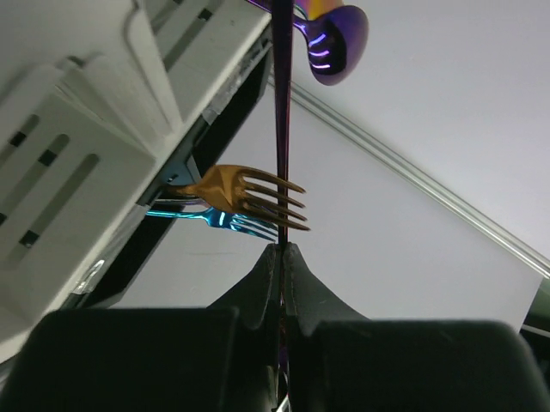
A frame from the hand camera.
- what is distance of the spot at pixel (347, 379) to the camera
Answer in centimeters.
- Approximately 3cm.
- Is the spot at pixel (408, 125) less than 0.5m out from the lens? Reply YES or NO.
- NO
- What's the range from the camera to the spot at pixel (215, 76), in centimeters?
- Estimated at 14cm.
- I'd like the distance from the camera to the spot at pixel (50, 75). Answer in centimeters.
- Around 5cm.
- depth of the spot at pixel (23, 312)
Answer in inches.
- Maybe 5in.
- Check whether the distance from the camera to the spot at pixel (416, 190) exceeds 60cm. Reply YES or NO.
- YES
